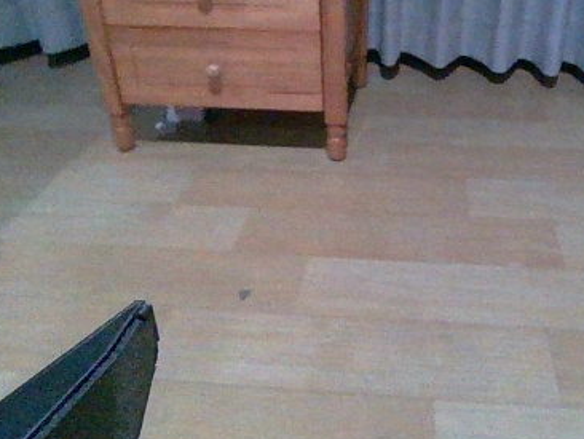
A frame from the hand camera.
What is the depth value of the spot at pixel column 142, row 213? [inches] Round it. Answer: Roughly 44 inches
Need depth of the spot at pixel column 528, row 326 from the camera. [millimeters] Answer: Roughly 837 millimeters
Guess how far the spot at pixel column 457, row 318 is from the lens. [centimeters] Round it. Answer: Roughly 86 centimeters
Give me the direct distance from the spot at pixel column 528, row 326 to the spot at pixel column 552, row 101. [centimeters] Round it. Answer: Roughly 73 centimeters
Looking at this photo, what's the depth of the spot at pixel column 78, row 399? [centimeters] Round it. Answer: Roughly 8 centimeters
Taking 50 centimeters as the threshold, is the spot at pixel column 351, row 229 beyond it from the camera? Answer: Yep
